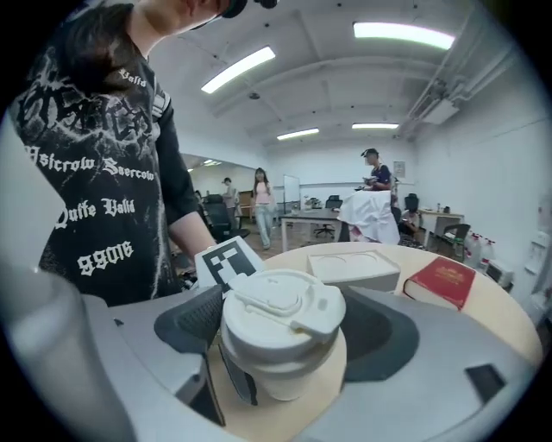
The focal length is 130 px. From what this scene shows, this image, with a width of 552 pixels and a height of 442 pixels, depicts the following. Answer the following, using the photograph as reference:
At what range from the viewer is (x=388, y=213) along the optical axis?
34.31 inches

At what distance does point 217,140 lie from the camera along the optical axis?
328.5cm

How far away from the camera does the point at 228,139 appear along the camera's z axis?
11.711 ft

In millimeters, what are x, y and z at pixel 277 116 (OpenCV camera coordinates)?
(-49, -3253, 3320)

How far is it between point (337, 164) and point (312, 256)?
5009mm

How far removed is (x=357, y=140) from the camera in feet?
12.533

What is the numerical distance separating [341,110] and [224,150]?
12.079ft

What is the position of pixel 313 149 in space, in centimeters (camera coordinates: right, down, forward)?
(135.9, -287.0, 463.8)

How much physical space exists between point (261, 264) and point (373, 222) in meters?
1.124

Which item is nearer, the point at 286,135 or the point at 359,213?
the point at 359,213

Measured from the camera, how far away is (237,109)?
2.880 m

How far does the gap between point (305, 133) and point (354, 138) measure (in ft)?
6.777

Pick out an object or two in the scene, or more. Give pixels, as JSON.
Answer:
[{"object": "white lid", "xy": [279, 306]}]

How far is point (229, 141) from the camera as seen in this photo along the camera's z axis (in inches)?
143.63

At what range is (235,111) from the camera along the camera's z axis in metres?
2.985

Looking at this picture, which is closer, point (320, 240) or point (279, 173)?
point (320, 240)

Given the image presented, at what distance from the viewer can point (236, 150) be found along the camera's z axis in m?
3.957

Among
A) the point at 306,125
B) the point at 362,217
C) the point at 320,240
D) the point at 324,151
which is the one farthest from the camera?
the point at 324,151
